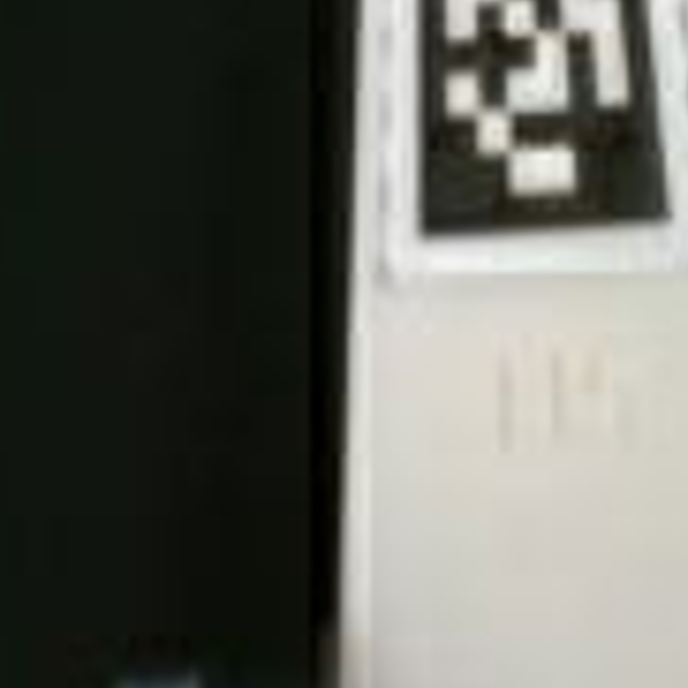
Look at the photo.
- For this image, determine the depth of the spot at pixel column 427, row 223.
- Approximately 3.3 inches.
- What's the distance from my viewpoint to the spot at pixel column 291, row 661?
- Approximately 4.7 inches.
- Tell me the distance from the camera to the spot at pixel column 170, row 457.
- Approximately 5.1 inches.
- Is the spot at pixel column 653, row 162 more in the foreground than the spot at pixel column 117, row 192? (Y/N)
- Y.
- Less than 2 inches from the camera: is that where the spot at pixel column 480, row 124 is? (Y/N)
- N.
- i need the depth for the spot at pixel column 434, row 154
- Approximately 3.4 inches.
- In the actual world, the spot at pixel column 170, row 457 is how far from the spot at pixel column 434, row 154?
- Approximately 2.1 inches.
- Report the point-to-point distance between the spot at pixel column 291, row 661 and the spot at pixel column 117, row 192.
- Approximately 1.7 inches.
